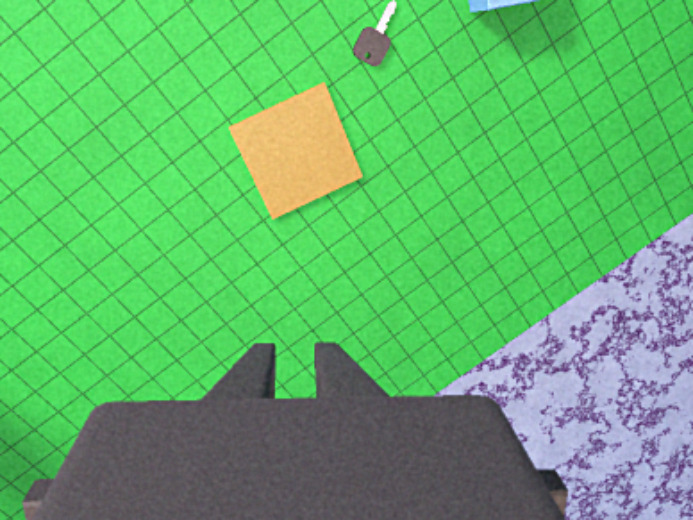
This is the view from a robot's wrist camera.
The key located at 374,40 lies to the gripper's right.
Along the gripper's pointing direction, the tile located at 297,150 lies ahead of the fingertips by 298 mm.
To be level with the key located at 374,40, the gripper must still advance 306 mm.
